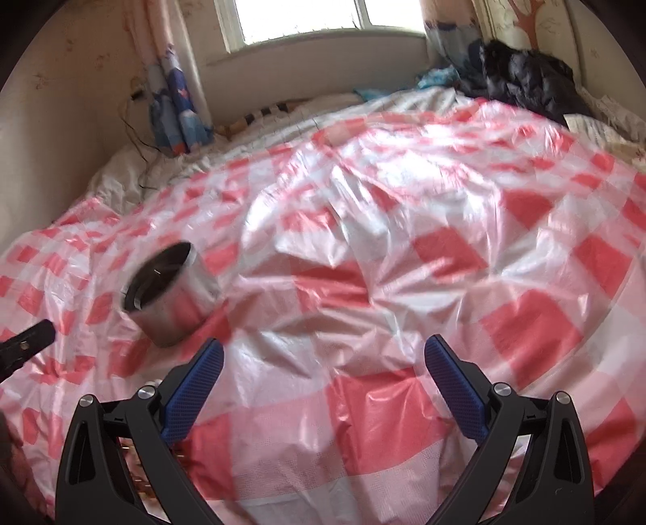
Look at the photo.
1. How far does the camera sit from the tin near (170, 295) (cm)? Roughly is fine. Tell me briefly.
17 centimeters, roughly.
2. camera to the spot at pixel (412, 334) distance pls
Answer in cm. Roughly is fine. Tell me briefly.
The camera is 14 centimeters from the spot at pixel (412, 334).
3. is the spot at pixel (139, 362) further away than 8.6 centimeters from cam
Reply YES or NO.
YES
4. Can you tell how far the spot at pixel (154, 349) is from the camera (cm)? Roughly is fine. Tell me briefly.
19 centimeters or so.
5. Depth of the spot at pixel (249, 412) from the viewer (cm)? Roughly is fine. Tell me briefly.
It's roughly 12 centimeters from the lens.
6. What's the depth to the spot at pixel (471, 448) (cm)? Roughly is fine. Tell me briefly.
7 centimeters, roughly.
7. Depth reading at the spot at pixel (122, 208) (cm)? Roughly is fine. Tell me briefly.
Estimated at 59 centimeters.
